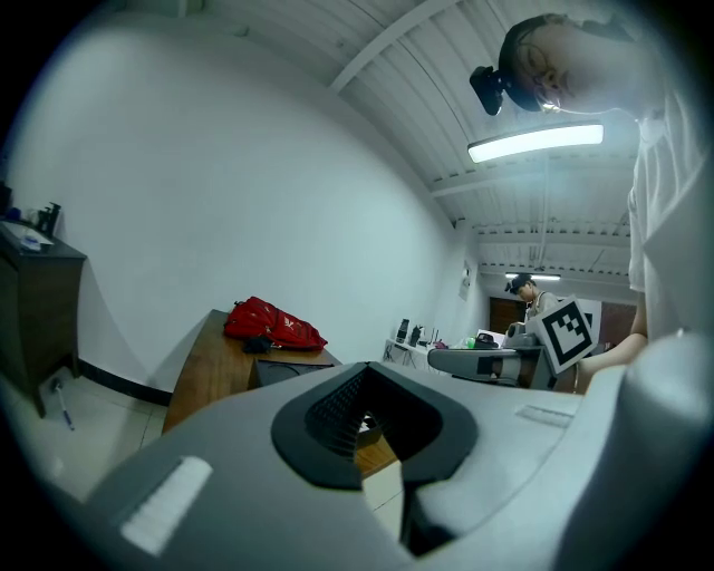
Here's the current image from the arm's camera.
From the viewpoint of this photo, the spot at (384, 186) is five feet away.
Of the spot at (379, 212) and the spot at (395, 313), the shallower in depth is the spot at (379, 212).
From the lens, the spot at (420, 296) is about seven feet away.
